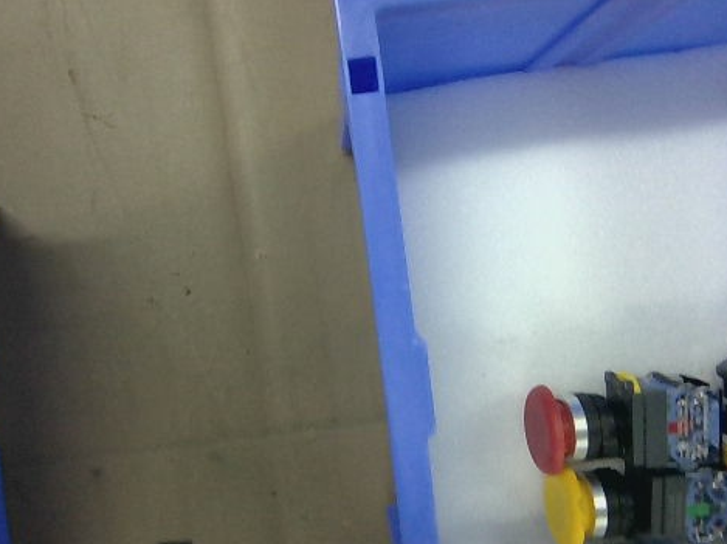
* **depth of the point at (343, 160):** 34.7 centimeters
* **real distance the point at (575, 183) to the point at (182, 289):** 19.3 centimeters
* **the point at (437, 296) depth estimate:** 33.1 centimeters
